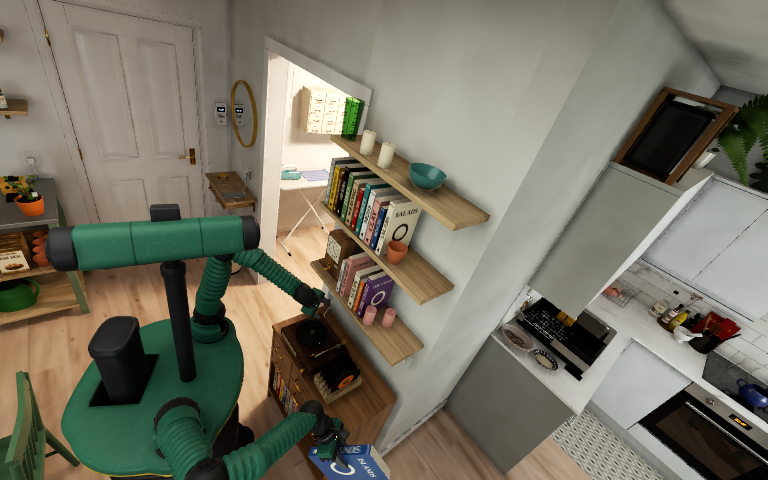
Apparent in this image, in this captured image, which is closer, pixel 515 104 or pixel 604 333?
pixel 515 104

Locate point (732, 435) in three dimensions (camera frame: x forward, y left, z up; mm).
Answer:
(2120, -2318, -1300)

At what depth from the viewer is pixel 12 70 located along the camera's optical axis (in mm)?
1904

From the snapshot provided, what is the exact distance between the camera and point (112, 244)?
66.5 centimetres

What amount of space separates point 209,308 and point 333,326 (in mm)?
927

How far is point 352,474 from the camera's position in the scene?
42.82 inches

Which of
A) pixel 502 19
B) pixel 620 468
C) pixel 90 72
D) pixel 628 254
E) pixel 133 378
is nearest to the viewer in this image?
pixel 502 19

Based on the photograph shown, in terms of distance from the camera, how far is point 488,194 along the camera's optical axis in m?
1.079

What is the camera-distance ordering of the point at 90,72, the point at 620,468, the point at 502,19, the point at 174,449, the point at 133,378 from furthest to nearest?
the point at 620,468, the point at 90,72, the point at 133,378, the point at 502,19, the point at 174,449

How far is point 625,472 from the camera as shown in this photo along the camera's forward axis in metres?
2.511

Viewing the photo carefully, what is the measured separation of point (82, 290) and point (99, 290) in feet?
1.079

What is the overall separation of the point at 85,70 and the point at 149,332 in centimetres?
204.2

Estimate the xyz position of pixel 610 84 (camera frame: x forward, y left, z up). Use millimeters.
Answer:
(978, -695, 477)

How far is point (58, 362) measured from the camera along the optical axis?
2135 mm

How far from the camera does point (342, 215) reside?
1435 millimetres

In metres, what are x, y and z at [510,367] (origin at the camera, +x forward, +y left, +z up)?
(2.043, -0.811, -0.817)

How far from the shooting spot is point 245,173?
2.715 m

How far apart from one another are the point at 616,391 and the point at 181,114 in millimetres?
4237

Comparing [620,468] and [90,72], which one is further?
[620,468]

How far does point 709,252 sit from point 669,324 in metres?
0.727

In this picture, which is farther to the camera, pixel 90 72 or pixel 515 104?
pixel 90 72

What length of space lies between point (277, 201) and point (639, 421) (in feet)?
11.359

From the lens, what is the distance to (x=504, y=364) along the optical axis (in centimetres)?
207.2
